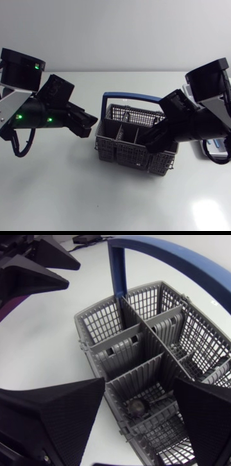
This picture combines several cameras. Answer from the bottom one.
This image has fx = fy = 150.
Checking: how far is the surface at x=130, y=264 from the surface at x=108, y=454 (centimeters)? Answer in JSON.

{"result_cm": 59.1}

Of the surface at x=185, y=413 and the surface at x=95, y=255, which sits deeper in the scene? Answer in JSON.

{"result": "surface at x=95, y=255"}

Depth estimate for the surface at x=108, y=454, please. Use centimeters. Answer in JSON.

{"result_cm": 19.3}

Give me the range from the camera to the surface at x=130, y=264. Use centimeters. Answer in JSON.

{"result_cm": 49.5}

Depth of the surface at x=128, y=282 from the viewer (centimeters)? Answer in JSON.

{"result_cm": 42.1}

